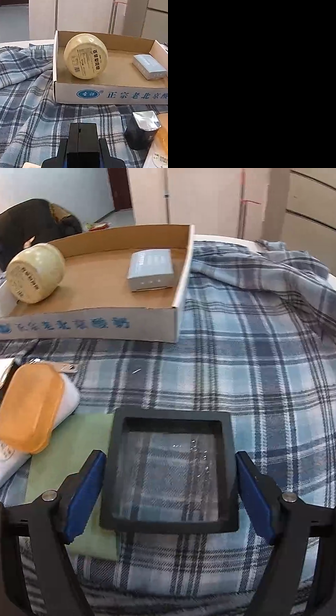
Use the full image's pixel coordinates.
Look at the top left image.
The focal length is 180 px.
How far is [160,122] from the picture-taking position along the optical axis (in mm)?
198

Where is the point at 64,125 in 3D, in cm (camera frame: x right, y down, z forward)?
(-2.5, 5.4, 22.8)

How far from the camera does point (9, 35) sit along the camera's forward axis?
2.289 metres

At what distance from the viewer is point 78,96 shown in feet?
0.827

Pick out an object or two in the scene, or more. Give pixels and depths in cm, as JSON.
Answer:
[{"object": "cardboard tray", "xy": [121, 95], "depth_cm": 25.8}]

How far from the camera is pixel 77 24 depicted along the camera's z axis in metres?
1.683

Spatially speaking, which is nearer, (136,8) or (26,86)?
(26,86)

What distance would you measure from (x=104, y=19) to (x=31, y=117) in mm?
1636

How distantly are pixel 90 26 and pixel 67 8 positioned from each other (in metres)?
0.295

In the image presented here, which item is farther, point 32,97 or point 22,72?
point 22,72

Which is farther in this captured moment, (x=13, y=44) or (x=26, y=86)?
(x=13, y=44)

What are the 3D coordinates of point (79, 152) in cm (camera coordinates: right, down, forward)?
(-0.2, 3.6, 8.9)

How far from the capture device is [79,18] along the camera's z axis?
165.6cm

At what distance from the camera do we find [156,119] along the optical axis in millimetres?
202

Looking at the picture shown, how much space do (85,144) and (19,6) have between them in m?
4.335

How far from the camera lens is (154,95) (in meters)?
0.265

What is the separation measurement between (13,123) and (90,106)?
0.377ft

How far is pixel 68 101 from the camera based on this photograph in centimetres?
25.6
